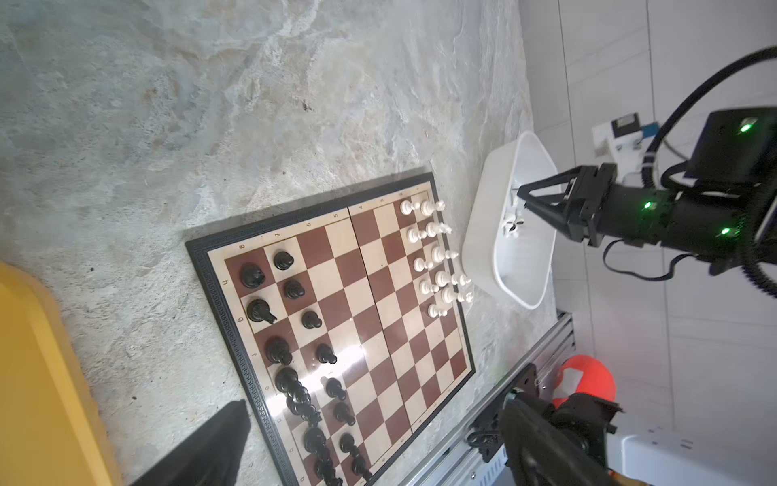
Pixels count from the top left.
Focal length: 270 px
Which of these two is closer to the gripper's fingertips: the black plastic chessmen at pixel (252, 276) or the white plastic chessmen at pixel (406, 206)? The black plastic chessmen
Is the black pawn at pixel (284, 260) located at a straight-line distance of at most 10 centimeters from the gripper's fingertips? No
